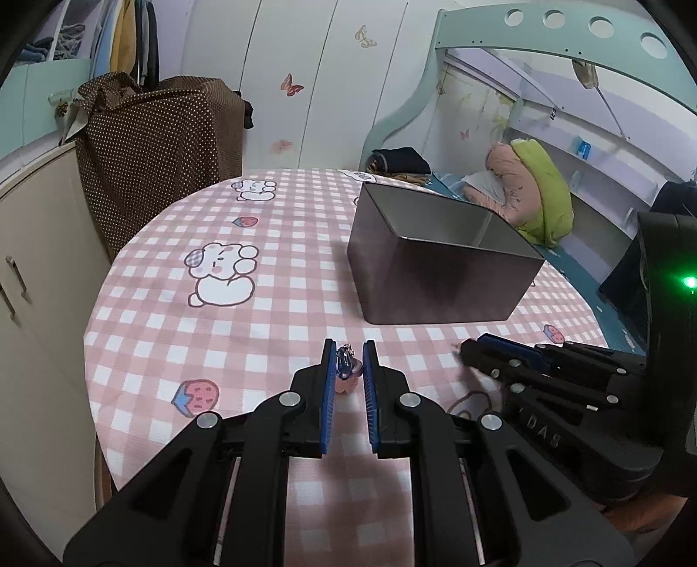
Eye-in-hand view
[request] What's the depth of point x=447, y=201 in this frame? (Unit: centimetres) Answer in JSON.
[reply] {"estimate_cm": 23.2}
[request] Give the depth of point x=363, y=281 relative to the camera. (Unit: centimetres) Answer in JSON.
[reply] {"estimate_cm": 19.2}
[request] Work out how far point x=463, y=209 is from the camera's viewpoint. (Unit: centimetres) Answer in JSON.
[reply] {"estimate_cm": 24.0}
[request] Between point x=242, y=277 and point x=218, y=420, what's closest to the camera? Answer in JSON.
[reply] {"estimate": "point x=218, y=420"}
